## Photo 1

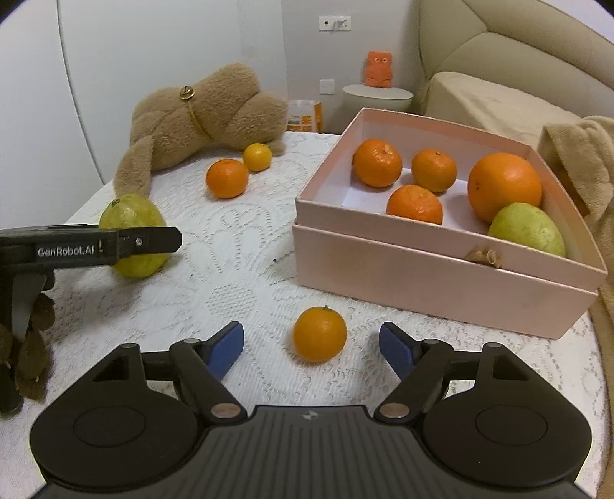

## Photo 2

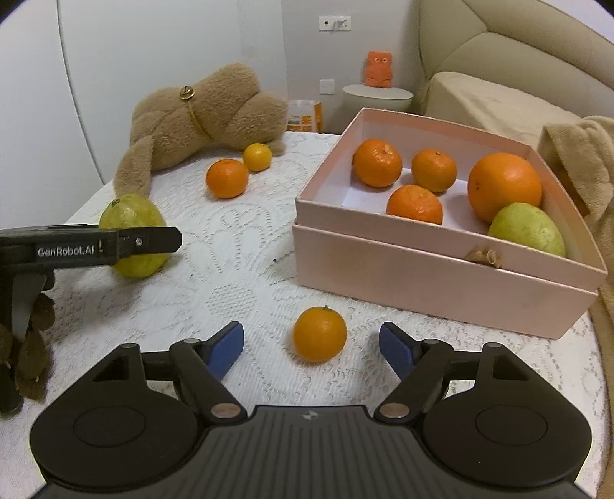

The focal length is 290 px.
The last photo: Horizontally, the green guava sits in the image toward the right.
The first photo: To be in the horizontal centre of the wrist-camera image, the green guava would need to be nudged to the left.
